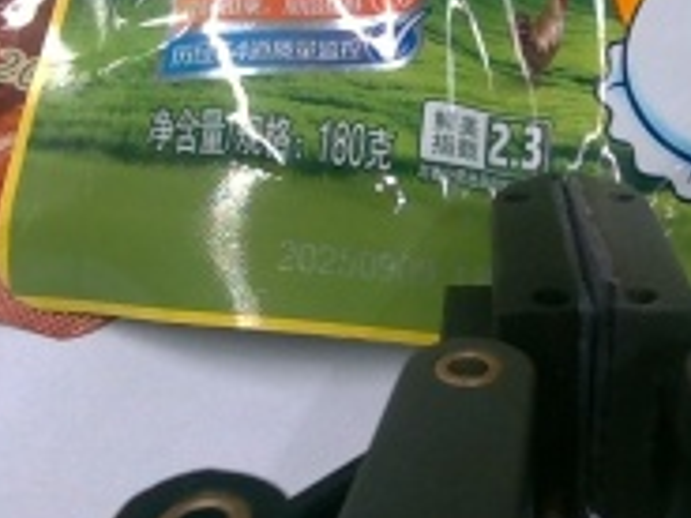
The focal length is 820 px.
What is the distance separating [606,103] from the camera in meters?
0.110

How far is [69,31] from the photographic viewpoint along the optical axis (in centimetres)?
13.1

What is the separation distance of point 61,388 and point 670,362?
82 millimetres

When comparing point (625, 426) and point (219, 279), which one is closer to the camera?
point (625, 426)

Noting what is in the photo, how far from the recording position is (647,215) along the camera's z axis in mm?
90

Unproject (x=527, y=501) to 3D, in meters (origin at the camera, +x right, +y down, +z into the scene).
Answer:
(0.015, 0.019, 0.063)

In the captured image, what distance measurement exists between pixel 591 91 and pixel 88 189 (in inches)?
2.79

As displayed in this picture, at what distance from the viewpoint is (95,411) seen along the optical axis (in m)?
0.117

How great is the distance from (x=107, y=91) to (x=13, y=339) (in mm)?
37

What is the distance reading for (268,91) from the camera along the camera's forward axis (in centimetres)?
11.8

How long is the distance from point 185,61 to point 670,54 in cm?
6.9

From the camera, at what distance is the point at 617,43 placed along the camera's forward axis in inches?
4.37

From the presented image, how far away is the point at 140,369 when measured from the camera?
119 mm

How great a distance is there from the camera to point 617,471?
0.077 metres

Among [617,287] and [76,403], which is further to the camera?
[76,403]

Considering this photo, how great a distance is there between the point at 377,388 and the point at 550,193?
3.7 centimetres

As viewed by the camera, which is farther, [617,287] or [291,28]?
[291,28]

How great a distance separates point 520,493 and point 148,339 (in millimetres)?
74

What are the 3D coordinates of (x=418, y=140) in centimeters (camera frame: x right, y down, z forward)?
(1.0, -1.6, 11.2)

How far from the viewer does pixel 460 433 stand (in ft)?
0.215

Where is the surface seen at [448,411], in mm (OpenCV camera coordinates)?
(9, 13, 69)
